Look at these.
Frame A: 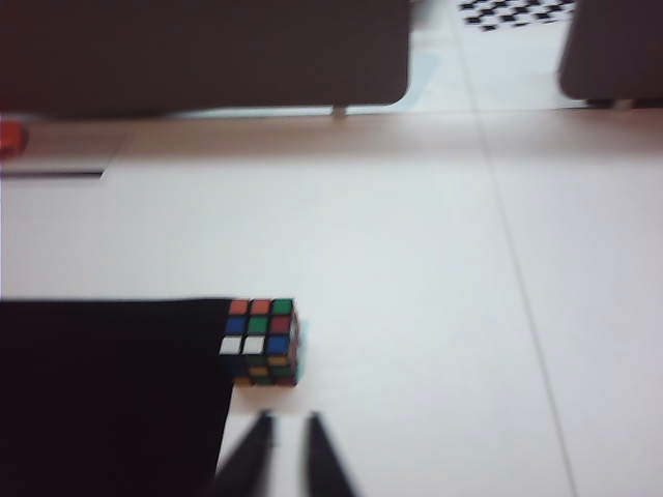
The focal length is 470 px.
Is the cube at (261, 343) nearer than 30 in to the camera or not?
yes
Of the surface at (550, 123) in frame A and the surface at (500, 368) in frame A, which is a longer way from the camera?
the surface at (550, 123) in frame A
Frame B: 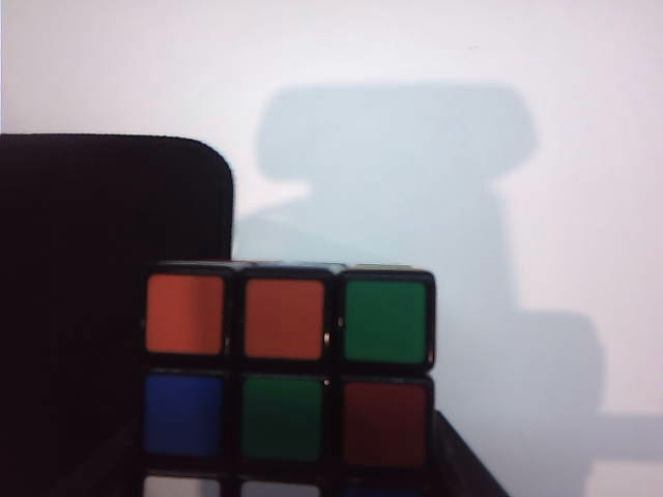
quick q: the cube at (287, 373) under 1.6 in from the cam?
no
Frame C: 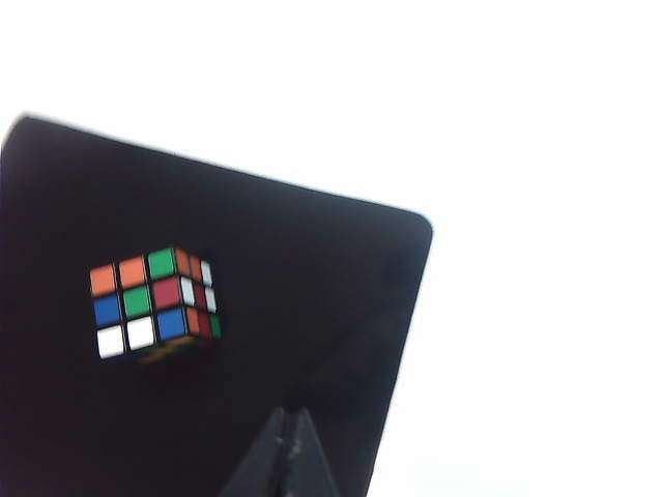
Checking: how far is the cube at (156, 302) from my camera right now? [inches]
approx. 11.4 in
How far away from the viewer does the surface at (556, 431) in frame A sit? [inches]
approx. 15.2 in
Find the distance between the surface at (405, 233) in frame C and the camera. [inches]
approx. 13.4 in
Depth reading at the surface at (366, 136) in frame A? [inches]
approx. 26.7 in
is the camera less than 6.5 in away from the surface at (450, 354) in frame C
no
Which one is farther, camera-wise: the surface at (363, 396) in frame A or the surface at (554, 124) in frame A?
the surface at (554, 124) in frame A
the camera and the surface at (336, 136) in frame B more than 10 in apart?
no
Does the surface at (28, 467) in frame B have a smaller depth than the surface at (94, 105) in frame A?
yes
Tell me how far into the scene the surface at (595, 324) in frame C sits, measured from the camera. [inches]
approx. 12.4 in
